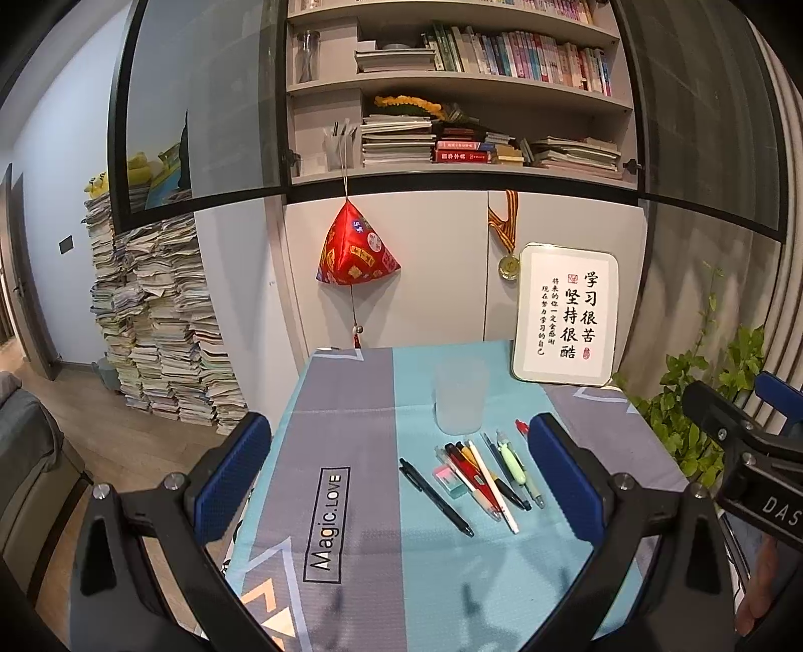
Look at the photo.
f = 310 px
Sorting objects by depth in ascending order, with depth measured from the camera, which comes last, the medal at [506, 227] or the frosted plastic cup?
A) the frosted plastic cup
B) the medal
Answer:
B) the medal
If an ultrasonic sensor beside the lens pinged both, which echo would return first: the frosted plastic cup or the medal?
A) the medal
B) the frosted plastic cup
Answer:
B) the frosted plastic cup
